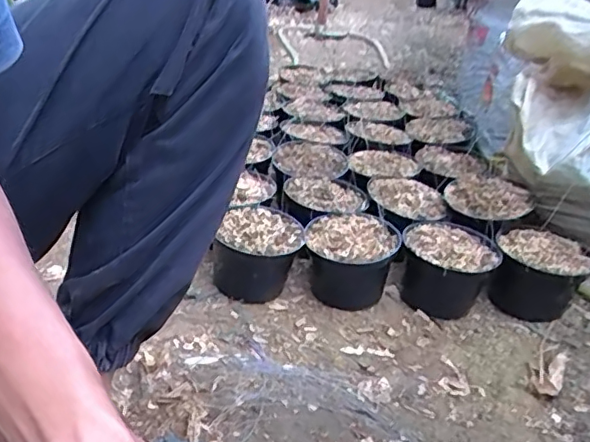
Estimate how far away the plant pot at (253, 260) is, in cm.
89.8
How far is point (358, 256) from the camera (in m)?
0.845
